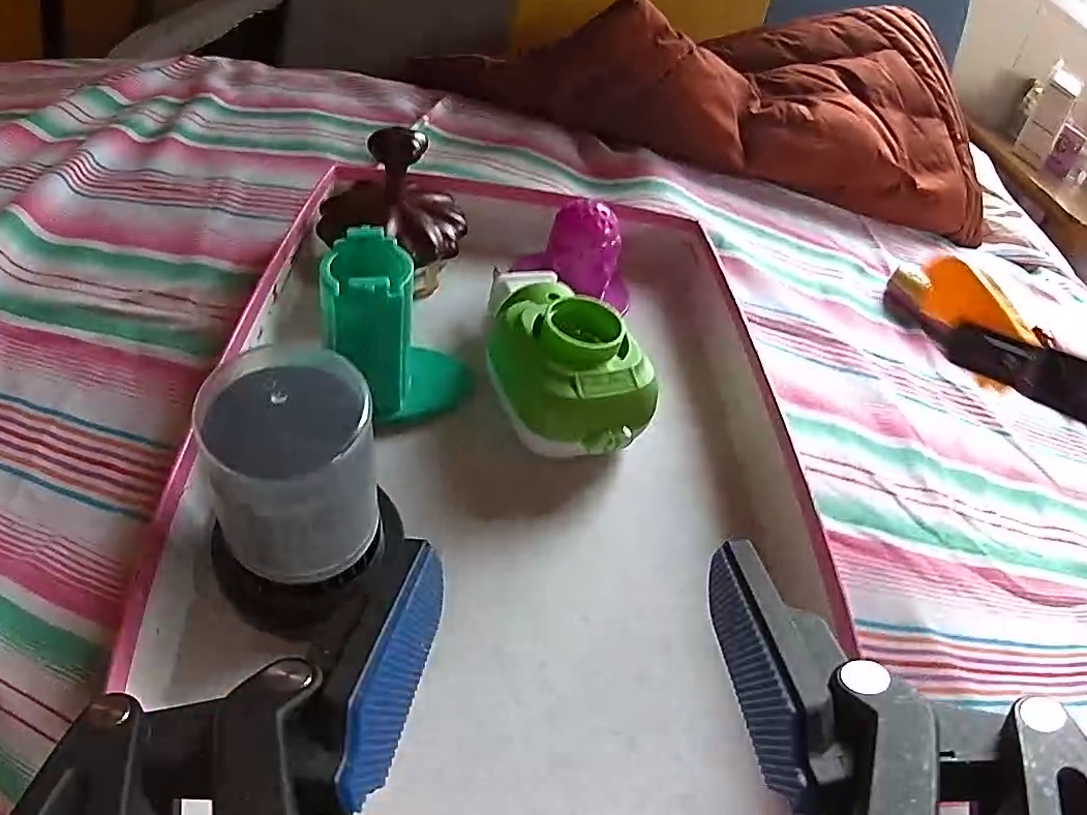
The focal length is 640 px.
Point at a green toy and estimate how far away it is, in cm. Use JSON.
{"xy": [574, 381], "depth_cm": 19.9}
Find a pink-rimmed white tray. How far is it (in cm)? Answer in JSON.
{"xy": [574, 801], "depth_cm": 13.9}
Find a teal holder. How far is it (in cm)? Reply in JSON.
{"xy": [372, 315], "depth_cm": 17.9}
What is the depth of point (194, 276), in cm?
25.2
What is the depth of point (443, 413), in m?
0.223
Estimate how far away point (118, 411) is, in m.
0.192
